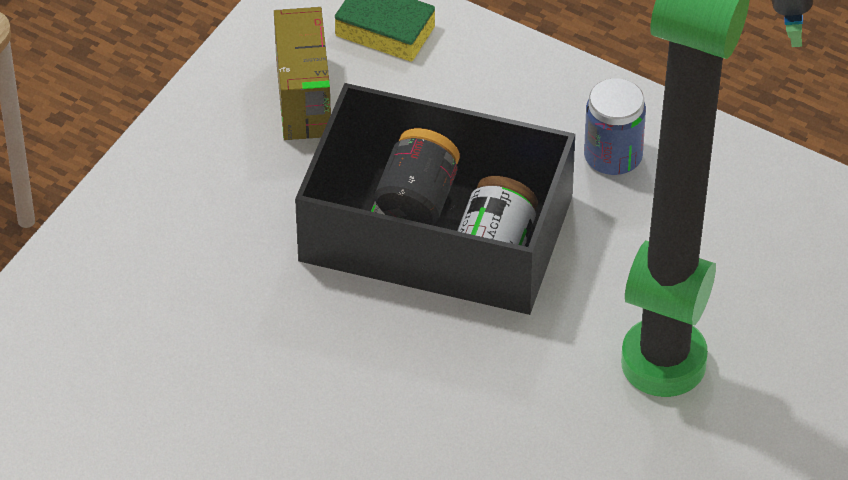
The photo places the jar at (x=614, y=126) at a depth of 427cm.
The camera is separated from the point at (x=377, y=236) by 417cm.
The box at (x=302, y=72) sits 433cm from the camera.
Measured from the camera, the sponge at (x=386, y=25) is 446cm away.
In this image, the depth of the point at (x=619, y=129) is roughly 427cm.
